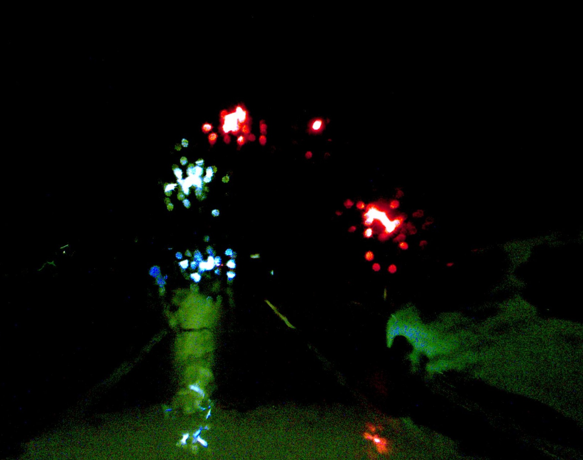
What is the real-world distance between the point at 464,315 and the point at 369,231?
75.6ft

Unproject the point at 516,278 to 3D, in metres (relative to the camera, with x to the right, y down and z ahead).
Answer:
(1.62, 0.38, 2.98)

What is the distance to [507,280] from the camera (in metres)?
3.01

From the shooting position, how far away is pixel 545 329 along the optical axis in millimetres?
2607

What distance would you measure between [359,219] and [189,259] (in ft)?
48.7

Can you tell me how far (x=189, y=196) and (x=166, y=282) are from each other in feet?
33.9

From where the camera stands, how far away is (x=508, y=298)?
2.98m

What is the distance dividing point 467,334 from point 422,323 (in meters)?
0.78

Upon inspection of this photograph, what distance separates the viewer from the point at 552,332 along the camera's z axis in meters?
2.57

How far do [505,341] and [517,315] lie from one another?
0.21 m

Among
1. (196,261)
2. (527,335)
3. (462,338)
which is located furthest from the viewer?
(196,261)

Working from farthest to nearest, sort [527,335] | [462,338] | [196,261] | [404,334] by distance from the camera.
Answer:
[196,261] > [404,334] > [462,338] > [527,335]

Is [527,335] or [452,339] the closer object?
[527,335]

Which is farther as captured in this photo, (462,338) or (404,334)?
(404,334)

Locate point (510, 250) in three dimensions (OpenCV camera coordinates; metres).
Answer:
(1.65, 0.18, 3.12)

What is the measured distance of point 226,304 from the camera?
13481 millimetres

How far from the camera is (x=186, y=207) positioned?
3086cm

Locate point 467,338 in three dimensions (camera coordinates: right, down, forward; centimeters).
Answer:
(146, 95, 331)

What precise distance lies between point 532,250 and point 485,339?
0.75 metres

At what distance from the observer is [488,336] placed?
3.08m

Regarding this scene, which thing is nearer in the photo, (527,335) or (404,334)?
(527,335)

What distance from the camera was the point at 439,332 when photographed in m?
3.69

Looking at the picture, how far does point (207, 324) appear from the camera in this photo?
8775 millimetres
